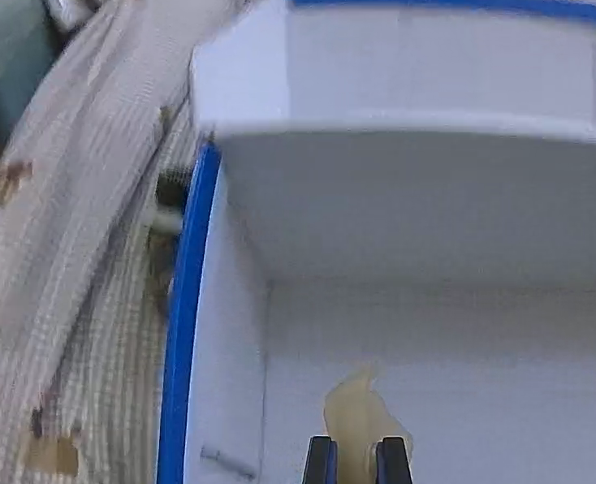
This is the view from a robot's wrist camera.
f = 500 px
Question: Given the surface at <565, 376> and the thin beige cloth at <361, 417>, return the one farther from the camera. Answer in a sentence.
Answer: For the surface at <565, 376> versus the thin beige cloth at <361, 417>, the deeper object is the surface at <565, 376>.

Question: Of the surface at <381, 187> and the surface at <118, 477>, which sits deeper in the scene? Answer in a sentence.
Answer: Comparing the surface at <118, 477> and the surface at <381, 187>, the more distant object is the surface at <118, 477>.

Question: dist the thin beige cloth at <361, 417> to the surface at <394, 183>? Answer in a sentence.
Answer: The direct distance between the thin beige cloth at <361, 417> and the surface at <394, 183> works out to 10.3 cm.

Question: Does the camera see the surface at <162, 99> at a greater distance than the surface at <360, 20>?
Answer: yep

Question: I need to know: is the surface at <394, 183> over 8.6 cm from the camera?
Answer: yep

